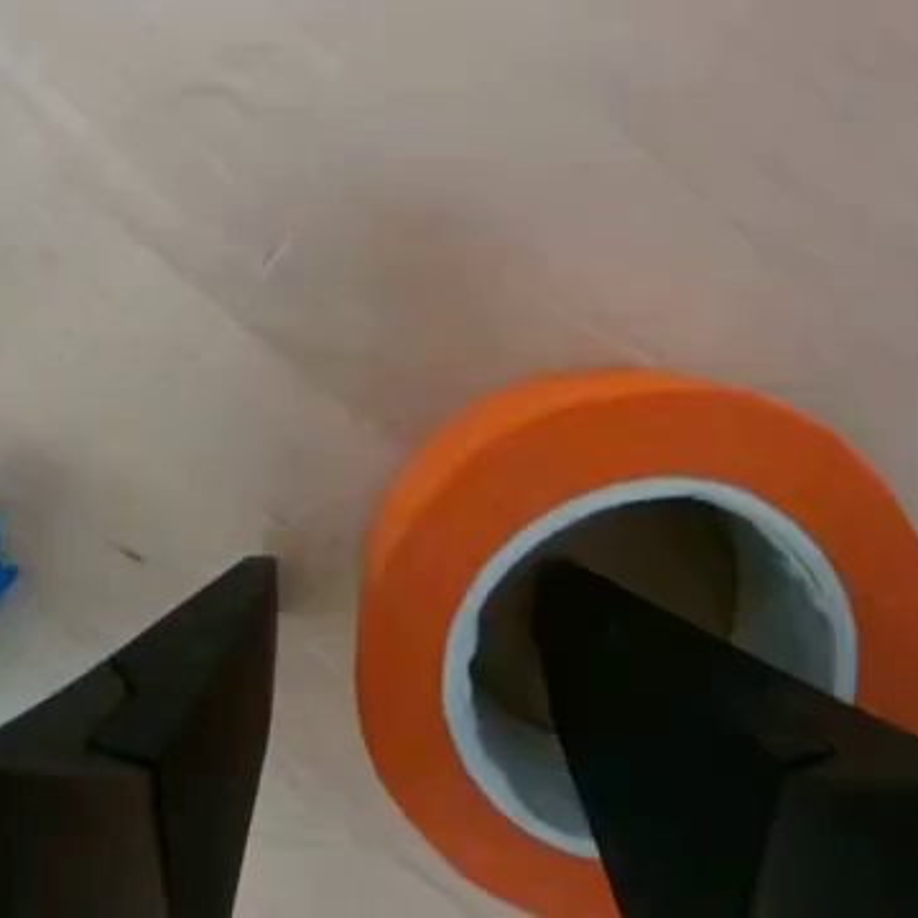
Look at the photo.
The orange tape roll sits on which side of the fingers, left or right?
right
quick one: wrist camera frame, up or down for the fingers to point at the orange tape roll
up
